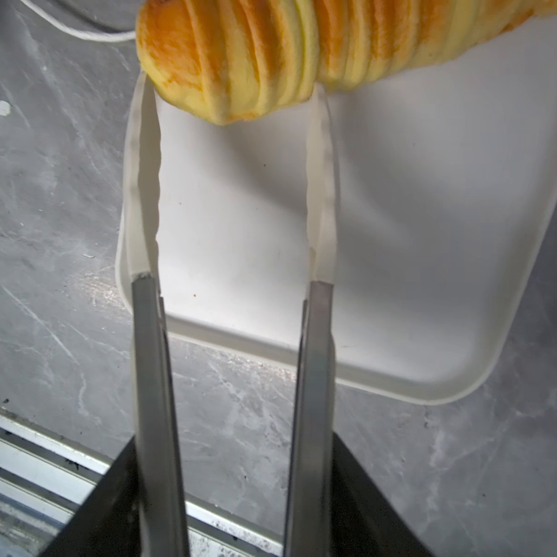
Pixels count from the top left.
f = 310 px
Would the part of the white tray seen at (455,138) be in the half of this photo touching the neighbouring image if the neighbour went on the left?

no

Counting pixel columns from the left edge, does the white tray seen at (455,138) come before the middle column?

no

